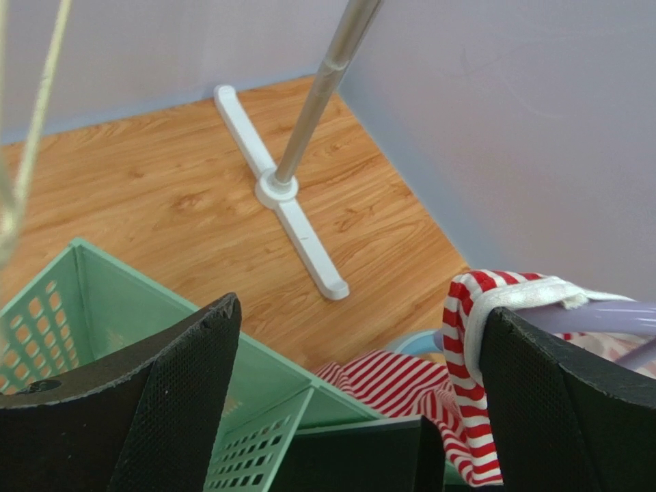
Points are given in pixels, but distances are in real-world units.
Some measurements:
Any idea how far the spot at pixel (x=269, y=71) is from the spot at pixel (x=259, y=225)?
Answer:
Somewhere around 0.289 m.
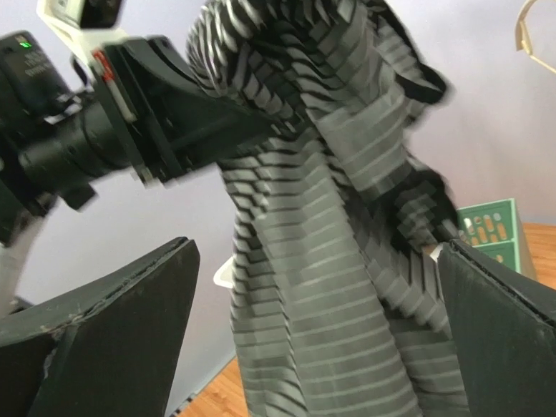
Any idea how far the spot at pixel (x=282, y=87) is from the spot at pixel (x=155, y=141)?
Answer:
Somewhere around 0.093 m.
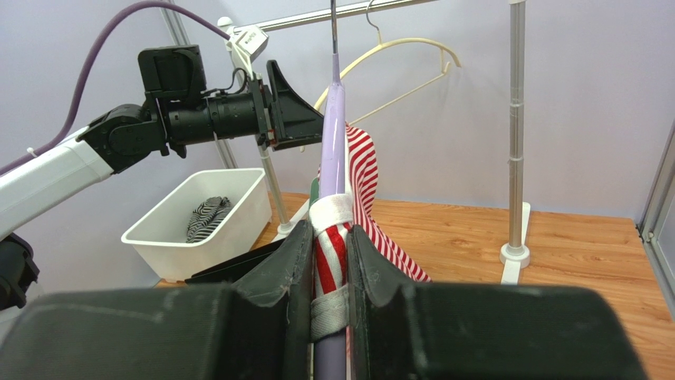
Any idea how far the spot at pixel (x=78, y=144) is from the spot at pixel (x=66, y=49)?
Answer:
Somewhere around 0.570 m.
